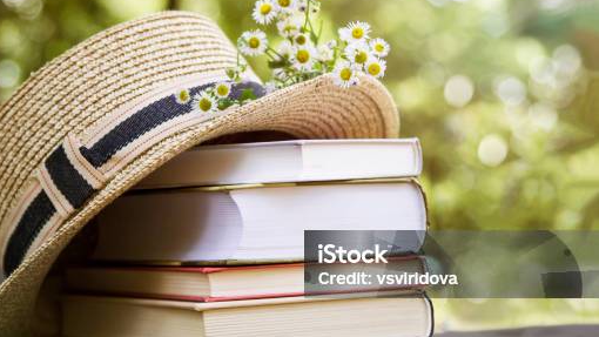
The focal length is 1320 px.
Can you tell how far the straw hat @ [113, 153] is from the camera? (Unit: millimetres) It's 723 mm away.
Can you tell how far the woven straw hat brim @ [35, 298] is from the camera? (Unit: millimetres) It's 794 mm away.
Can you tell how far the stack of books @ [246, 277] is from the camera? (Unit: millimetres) It's 699 mm away.
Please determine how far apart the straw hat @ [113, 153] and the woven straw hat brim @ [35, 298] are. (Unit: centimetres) I get 12 cm.
